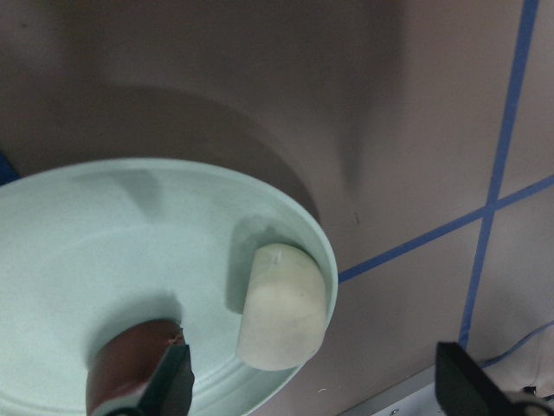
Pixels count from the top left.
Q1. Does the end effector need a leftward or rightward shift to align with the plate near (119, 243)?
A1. Left, I think.

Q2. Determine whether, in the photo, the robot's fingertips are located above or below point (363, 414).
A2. In the photo, the robot's fingertips are above point (363, 414).

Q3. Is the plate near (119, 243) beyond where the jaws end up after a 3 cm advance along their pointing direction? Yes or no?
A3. No

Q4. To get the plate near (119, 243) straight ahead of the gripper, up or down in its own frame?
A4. You'd move up.

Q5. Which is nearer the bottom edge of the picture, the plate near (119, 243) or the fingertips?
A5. The fingertips are nearer the bottom of the picture than the plate near (119, 243).

